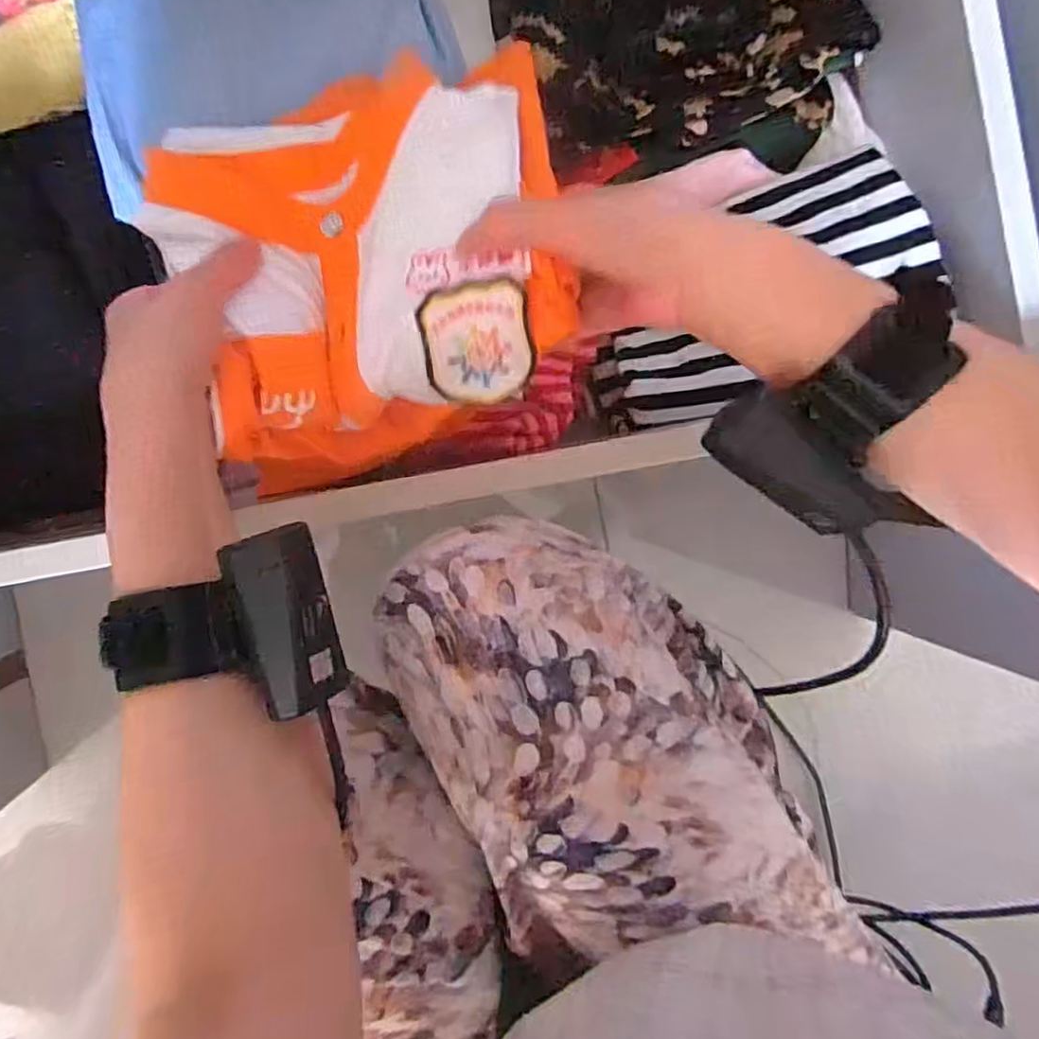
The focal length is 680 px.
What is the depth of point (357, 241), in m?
0.308
